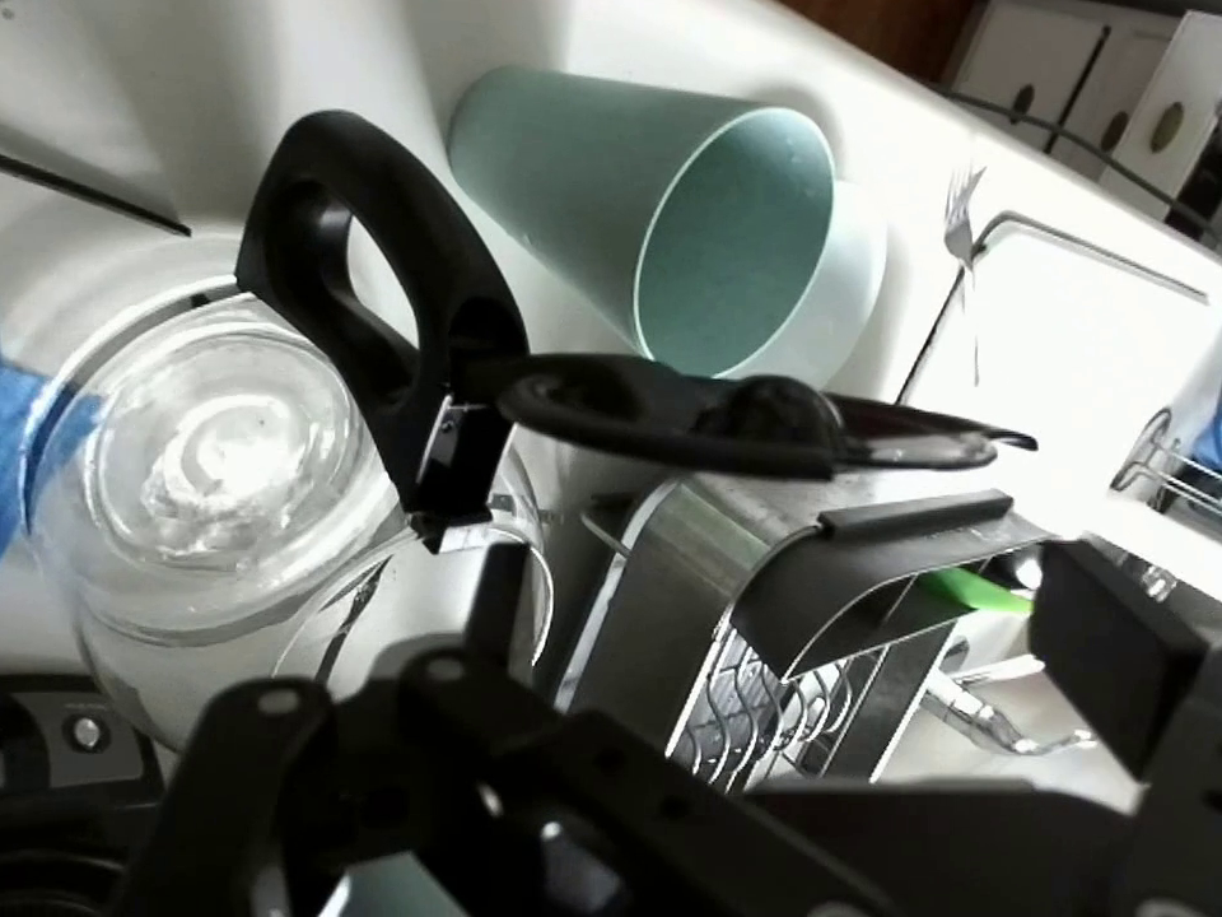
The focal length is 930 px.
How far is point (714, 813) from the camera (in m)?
0.083
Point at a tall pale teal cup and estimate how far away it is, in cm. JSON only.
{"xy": [657, 189], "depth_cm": 26.3}
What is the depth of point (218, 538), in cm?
37.1
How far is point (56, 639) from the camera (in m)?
0.353
